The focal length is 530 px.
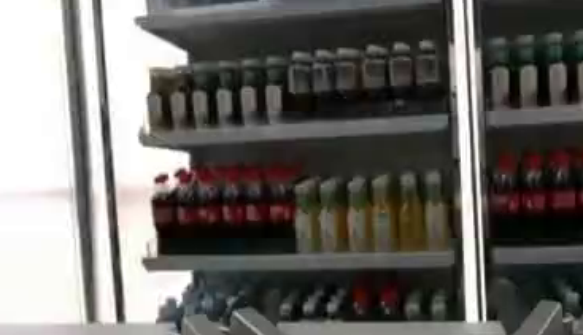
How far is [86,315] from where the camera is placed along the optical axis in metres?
2.394

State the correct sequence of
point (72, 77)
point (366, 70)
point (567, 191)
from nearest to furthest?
1. point (567, 191)
2. point (366, 70)
3. point (72, 77)

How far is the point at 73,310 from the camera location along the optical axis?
247.7 cm

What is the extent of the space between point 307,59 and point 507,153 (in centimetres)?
64.4

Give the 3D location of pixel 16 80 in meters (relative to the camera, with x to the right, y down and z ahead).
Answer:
(-1.176, -0.377, 2.513)

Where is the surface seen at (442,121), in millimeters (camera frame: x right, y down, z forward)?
(402, -123, 1361)

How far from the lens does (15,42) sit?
2.506 m

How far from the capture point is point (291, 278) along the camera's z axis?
1.687 metres

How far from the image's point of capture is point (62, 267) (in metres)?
2.486

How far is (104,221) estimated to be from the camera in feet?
7.845

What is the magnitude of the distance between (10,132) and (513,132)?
215.2cm

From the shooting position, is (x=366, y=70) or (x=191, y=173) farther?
(x=191, y=173)

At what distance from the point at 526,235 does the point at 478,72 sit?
45.3 cm

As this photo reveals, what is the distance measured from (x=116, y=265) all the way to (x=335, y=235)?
61.6 centimetres

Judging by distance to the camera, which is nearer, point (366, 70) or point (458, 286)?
point (458, 286)

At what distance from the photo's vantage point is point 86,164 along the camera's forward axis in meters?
2.395

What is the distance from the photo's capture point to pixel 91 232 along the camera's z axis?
2.403 metres

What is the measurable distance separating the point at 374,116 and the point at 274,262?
491 millimetres

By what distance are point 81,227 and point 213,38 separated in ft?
3.711

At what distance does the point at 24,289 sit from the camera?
100.67 inches

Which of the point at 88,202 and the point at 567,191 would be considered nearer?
the point at 567,191

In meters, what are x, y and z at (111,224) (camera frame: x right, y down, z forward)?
(-0.484, 0.159, 1.539)

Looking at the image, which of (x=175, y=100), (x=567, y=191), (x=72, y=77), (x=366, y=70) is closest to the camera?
(x=567, y=191)
